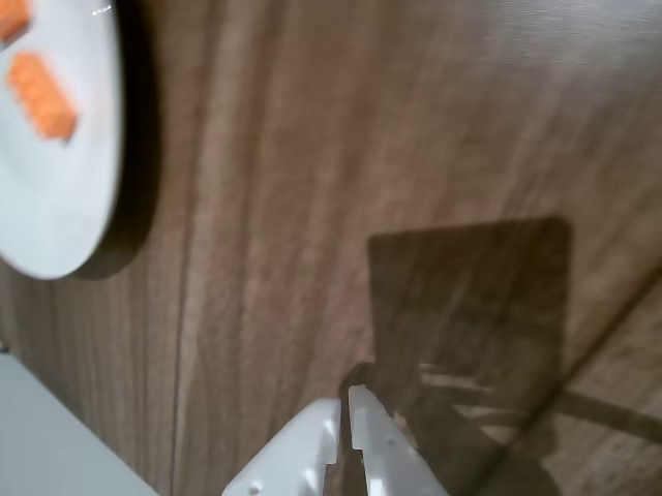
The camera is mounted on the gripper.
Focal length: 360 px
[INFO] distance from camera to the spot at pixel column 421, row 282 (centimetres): 11.0
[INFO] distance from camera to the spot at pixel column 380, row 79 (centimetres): 10.0
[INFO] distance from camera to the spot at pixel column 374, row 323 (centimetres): 12.3
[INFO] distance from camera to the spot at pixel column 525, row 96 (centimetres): 8.4
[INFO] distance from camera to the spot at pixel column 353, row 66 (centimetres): 10.3
